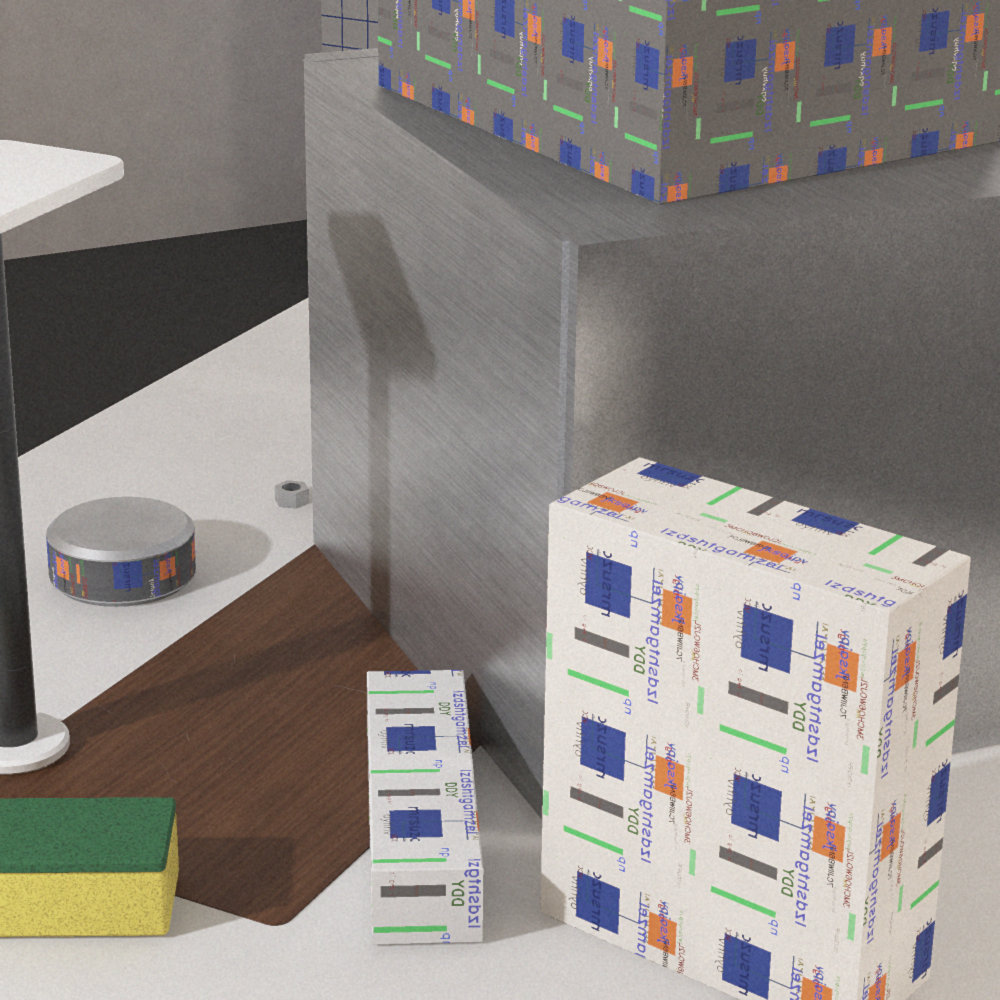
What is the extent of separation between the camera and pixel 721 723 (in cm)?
101.7

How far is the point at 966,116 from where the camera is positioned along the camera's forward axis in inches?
47.47

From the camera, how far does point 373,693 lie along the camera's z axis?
1.227 m

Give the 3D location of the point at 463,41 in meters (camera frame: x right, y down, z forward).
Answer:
(-0.018, -0.229, 1.230)

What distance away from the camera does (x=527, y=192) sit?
1.135m

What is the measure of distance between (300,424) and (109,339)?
8.117 ft

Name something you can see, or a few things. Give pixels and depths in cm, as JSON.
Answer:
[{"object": "box", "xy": [422, 810], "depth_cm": 112.4}, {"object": "nut", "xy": [291, 494], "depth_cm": 153.0}]

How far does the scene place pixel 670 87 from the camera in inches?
43.27

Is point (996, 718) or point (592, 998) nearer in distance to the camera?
point (592, 998)

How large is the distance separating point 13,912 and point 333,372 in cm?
42.0

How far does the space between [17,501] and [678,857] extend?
1.218ft

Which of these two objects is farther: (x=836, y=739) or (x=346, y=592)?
(x=346, y=592)

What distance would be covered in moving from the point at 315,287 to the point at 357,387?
79 millimetres

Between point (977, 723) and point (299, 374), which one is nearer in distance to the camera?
point (977, 723)

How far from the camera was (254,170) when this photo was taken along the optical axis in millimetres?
4610

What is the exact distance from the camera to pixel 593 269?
3.506 feet

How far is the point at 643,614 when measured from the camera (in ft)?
3.363

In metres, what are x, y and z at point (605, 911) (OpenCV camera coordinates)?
(0.047, 0.183, 1.094)
